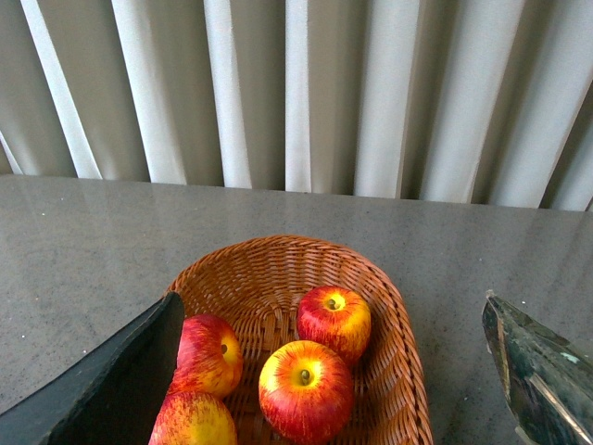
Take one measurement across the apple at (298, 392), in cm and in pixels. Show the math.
True size ≈ 7.0 cm
Edge pixels: (258, 392), (353, 392)
Apparent size = 353 - 258 = 95 px
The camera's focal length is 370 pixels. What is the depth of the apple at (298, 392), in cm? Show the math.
Depth = focal length * true size / apparent size = 370 * 7.0 / 95 = 27.3 cm
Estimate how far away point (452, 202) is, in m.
0.674
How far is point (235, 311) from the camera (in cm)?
41.1
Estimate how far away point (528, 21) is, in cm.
52.9
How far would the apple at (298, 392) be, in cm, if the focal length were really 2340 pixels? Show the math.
Depth = focal length * true size / apparent size = 2340 * 7.0 / 95 = 172.4 cm
